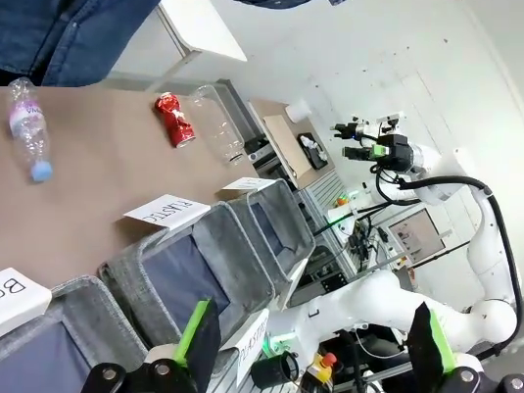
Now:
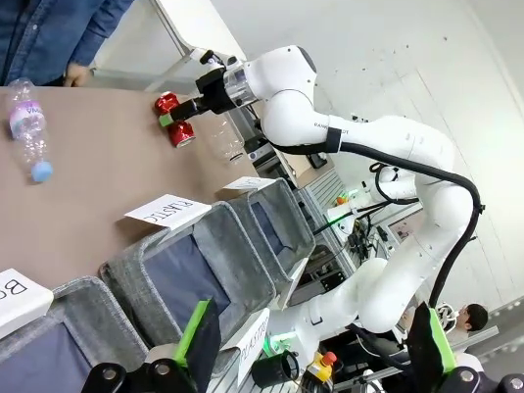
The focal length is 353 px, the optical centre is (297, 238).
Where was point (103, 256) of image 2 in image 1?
[102, 256]
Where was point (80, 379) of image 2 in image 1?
[79, 379]
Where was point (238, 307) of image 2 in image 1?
[237, 307]
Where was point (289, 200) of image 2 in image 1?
[289, 201]
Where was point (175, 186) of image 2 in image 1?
[175, 186]
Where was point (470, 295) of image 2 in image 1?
[469, 295]
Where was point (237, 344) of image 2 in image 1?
[236, 344]
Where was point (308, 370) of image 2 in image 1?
[307, 371]
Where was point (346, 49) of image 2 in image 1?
[346, 50]
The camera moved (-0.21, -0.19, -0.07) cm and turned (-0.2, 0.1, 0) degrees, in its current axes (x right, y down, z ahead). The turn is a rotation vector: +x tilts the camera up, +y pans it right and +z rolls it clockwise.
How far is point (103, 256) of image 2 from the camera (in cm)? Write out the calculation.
Same point in image 1: (102, 256)
Lens distortion: too large to triangulate
Depth ≈ 50.3 cm
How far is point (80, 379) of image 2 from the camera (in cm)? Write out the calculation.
Same point in image 1: (79, 379)
Lens distortion: too large to triangulate
Depth ≈ 37.2 cm
